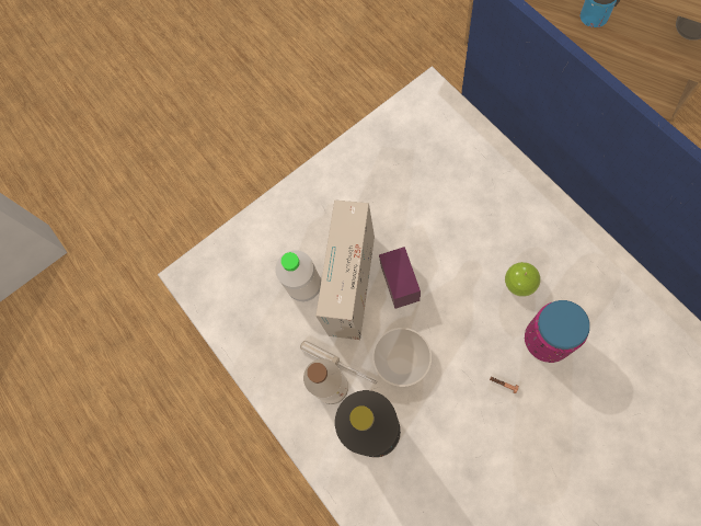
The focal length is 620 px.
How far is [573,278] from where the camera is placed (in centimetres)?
113.4

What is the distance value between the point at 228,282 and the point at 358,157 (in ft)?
1.185

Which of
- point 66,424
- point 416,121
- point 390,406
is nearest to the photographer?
point 390,406

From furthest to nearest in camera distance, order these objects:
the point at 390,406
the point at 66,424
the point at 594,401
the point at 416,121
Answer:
the point at 66,424 → the point at 416,121 → the point at 594,401 → the point at 390,406

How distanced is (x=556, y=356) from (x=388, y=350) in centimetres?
29.0

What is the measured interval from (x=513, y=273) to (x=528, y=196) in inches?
7.25

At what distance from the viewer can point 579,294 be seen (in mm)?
1124

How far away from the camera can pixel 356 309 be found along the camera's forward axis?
1025 millimetres

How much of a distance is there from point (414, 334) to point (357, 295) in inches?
6.01

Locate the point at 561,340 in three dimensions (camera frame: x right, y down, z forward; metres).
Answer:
(0.333, 0.122, 0.976)

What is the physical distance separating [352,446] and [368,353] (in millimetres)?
298

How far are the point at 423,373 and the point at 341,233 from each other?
28.5 cm

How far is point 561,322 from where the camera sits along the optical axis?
98.4 cm

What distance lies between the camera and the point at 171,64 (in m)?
2.342

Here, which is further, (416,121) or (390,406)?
(416,121)

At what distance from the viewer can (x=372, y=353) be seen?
1094 mm

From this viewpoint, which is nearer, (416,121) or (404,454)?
(404,454)

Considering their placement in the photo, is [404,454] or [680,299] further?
[680,299]

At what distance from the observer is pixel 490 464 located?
41.29 inches

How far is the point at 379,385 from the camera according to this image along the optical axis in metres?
1.108

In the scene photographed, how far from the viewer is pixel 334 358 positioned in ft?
3.646

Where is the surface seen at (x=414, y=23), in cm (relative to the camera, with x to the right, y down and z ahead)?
(23.8, -88.8, 229.4)

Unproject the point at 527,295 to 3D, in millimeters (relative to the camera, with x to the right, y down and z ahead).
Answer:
(315, 58, 1103)
